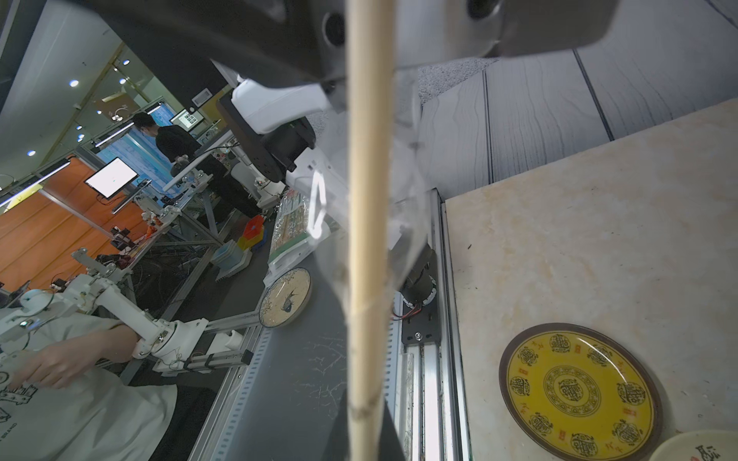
The camera's distance to point (233, 321) comes out to 76.8 centimetres.
The camera's distance to point (526, 88) comes out to 50.1 centimetres.
The camera's distance to point (120, 421) comes out to 71.3 centimetres.
The camera's distance to point (526, 261) comes out to 44.5 centimetres.
